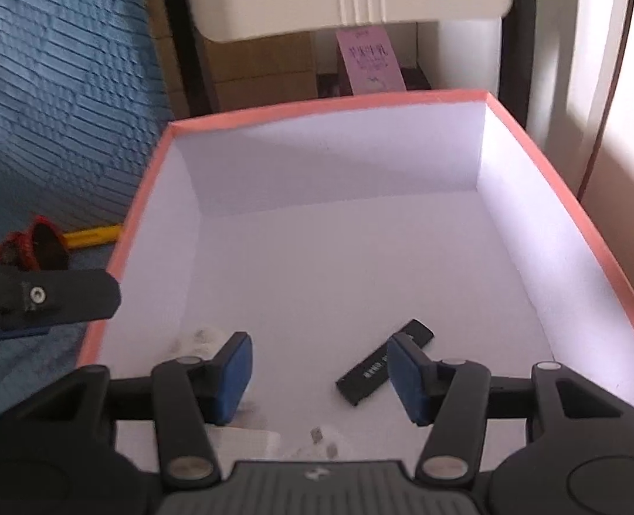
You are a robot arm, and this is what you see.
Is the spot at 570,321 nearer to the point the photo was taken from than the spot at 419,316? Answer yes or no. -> Yes
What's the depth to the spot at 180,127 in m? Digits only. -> 0.351
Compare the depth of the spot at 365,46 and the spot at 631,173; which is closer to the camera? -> spot at 631,173
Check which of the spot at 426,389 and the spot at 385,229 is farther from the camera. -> spot at 385,229
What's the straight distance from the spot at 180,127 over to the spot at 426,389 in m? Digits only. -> 0.327
